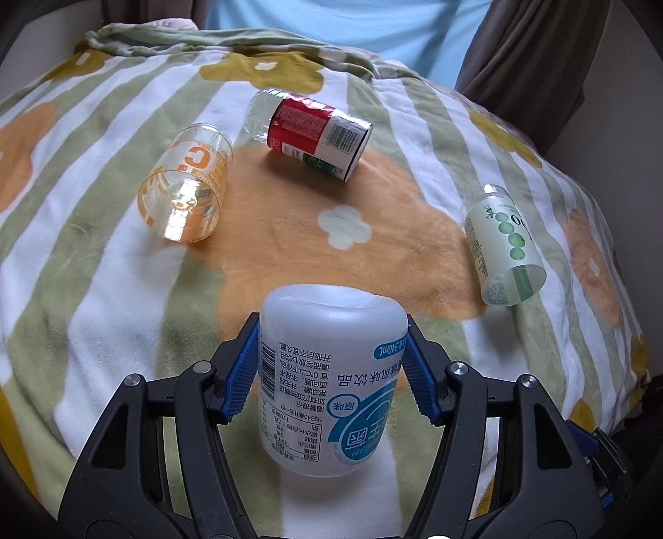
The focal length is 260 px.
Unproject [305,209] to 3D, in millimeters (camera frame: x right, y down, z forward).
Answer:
(-22, -39, 214)

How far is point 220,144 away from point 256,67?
0.35 m

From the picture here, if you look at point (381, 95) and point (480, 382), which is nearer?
point (480, 382)

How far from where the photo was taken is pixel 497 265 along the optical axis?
0.17 metres

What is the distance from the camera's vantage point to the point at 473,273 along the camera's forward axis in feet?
0.69

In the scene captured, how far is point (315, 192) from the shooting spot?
22.9cm

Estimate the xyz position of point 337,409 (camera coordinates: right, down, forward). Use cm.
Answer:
(0.2, 5.2, 7.5)

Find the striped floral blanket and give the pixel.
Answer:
(290, 232)

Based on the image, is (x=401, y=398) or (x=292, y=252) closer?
(x=401, y=398)

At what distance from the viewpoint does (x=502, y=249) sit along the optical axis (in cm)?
16.8

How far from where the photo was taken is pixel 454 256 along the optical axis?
21.8cm

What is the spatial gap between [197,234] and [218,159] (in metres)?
0.06

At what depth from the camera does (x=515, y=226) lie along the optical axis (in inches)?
6.86

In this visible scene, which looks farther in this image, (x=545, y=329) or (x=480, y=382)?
(x=545, y=329)

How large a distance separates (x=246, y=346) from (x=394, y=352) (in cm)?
5.4

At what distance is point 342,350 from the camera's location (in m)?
0.07

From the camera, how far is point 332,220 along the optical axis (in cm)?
21.4

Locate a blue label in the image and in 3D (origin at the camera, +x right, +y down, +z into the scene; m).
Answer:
(327,382), at (-0.001, 0.040, 0.074)

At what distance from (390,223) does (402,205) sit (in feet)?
0.11
